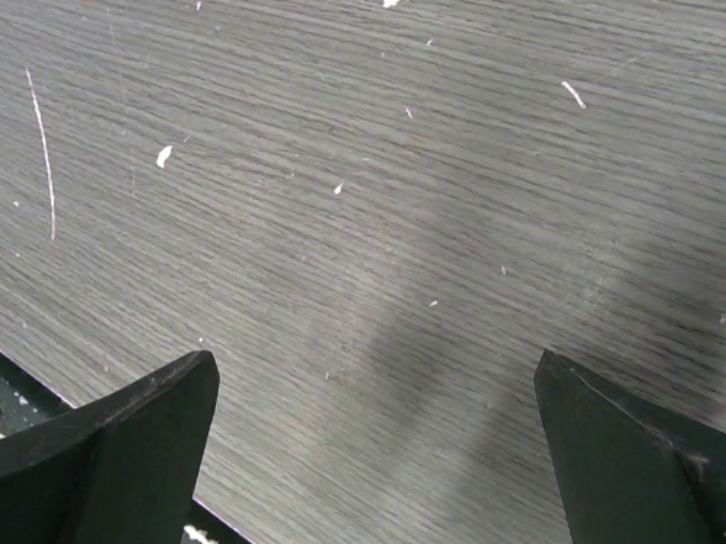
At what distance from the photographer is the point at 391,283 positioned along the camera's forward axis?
0.179 metres

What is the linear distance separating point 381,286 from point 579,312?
0.060 metres

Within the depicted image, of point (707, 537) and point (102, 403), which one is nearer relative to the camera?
point (707, 537)

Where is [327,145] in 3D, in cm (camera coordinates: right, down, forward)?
(-1.2, -4.2, 19.2)

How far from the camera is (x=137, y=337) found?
0.229 m

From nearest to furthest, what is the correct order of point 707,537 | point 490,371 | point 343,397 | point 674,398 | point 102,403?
1. point 707,537
2. point 102,403
3. point 674,398
4. point 490,371
5. point 343,397

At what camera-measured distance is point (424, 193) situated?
0.175 m

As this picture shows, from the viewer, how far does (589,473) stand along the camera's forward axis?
110 mm

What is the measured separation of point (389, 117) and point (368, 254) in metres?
0.043

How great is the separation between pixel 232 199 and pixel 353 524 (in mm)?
120

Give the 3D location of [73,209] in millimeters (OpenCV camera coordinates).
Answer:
(-124, -27, 249)

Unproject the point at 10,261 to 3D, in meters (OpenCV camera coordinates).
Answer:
(-0.163, -0.005, 0.269)

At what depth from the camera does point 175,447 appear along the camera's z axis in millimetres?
122

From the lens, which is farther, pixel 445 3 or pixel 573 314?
pixel 445 3

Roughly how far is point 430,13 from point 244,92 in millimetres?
72

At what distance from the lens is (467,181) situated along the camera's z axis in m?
0.169

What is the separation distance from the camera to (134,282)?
0.758 ft

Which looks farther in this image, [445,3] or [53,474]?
[445,3]

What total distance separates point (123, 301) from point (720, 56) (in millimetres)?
218

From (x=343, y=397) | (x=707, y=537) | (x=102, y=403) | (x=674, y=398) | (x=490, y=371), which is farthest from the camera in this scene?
(x=343, y=397)

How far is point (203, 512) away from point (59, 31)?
0.698 feet

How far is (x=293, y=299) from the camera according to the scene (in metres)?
0.196

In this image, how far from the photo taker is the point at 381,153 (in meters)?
0.182
